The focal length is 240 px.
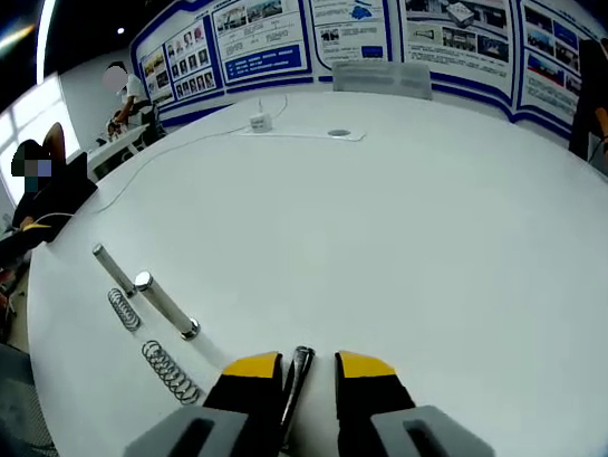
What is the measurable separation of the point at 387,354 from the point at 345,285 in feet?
0.186

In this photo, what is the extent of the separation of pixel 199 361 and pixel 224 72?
3028mm

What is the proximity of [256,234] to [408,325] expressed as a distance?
14.8 cm

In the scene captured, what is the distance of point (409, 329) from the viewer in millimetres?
123

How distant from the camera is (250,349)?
12.8cm

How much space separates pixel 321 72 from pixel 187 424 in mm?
2351

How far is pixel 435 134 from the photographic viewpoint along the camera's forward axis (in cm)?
38.2

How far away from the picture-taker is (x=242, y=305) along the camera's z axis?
0.153m

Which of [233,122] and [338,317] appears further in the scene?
[233,122]

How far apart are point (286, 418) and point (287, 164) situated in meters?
0.292

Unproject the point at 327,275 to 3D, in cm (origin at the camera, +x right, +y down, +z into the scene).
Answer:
(1.7, 3.3, 16.5)

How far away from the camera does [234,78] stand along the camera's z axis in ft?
7.453

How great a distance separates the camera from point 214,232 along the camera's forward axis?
0.221m

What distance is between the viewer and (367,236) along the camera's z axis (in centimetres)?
19.0

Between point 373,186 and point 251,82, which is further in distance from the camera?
point 251,82

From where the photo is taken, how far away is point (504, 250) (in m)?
0.153

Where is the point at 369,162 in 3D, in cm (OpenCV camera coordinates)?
(8.7, -8.9, 29.7)

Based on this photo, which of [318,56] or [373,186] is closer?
[373,186]

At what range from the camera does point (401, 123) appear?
442mm

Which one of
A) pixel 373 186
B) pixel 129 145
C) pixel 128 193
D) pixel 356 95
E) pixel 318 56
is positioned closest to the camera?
pixel 373 186

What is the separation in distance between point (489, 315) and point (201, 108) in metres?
3.620

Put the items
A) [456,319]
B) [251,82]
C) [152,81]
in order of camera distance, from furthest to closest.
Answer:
[152,81], [251,82], [456,319]

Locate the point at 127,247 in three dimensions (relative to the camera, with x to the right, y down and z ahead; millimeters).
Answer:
(-215, 19, 227)
